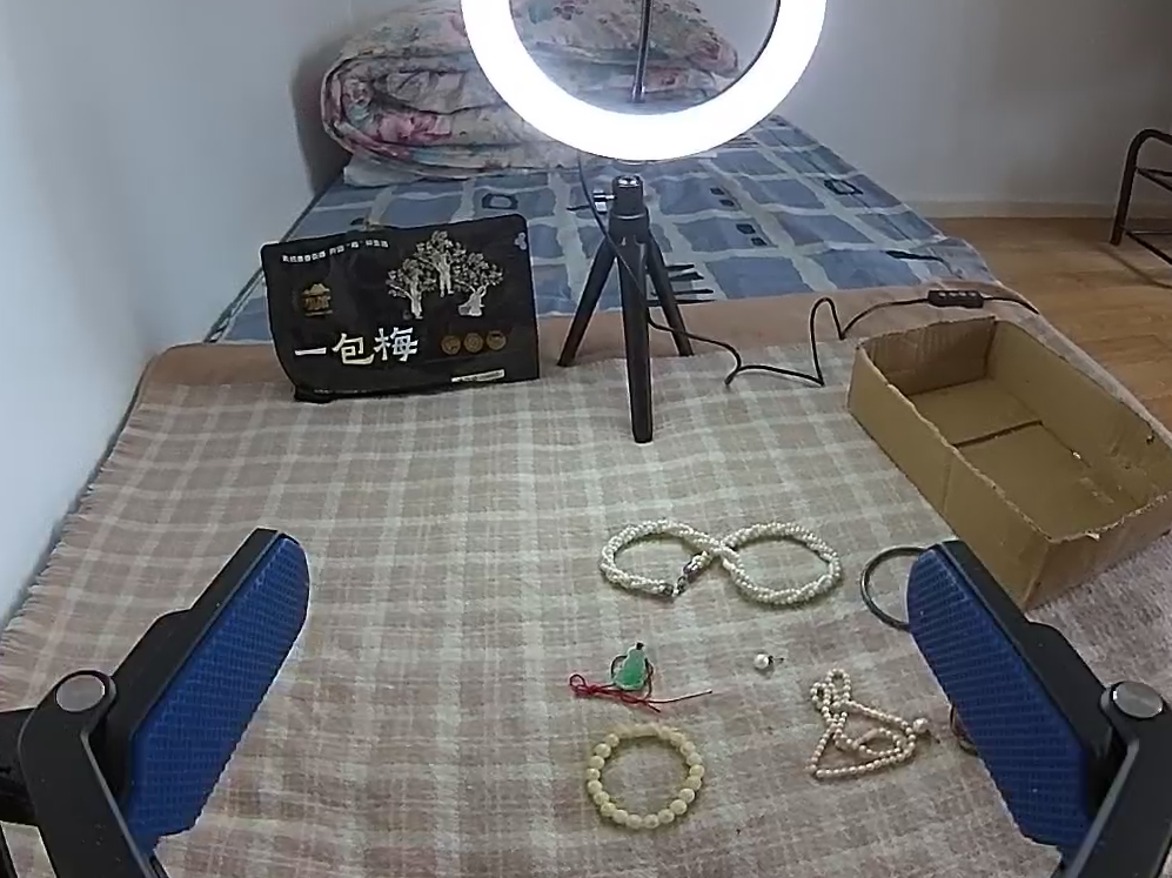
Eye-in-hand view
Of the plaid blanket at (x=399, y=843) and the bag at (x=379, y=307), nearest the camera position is the plaid blanket.
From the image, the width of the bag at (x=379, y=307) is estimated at 5.7 in.
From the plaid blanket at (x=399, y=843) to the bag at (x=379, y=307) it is 17.1 in.
